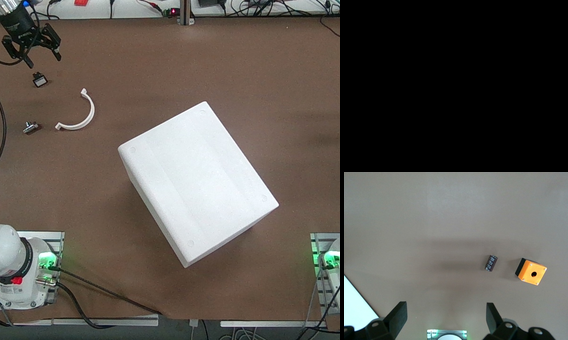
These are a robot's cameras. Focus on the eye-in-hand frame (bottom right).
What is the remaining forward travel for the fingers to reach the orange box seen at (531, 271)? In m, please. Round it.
0.34
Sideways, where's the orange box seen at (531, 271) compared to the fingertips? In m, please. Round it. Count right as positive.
0.29
